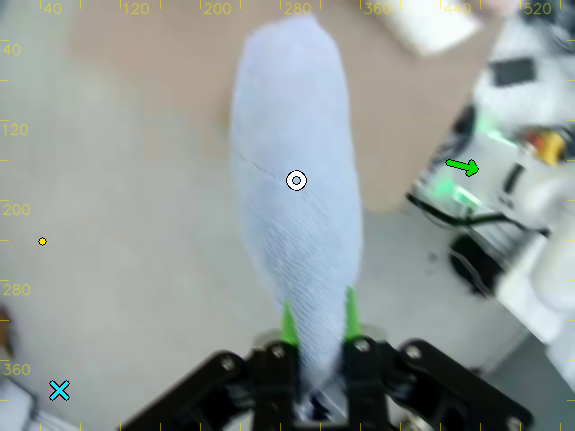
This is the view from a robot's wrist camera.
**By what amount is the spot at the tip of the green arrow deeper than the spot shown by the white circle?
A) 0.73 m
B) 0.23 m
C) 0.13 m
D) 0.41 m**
D

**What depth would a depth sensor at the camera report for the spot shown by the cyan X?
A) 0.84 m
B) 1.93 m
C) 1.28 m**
B

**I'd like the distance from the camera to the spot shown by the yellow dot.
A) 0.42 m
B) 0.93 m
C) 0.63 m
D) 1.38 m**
D

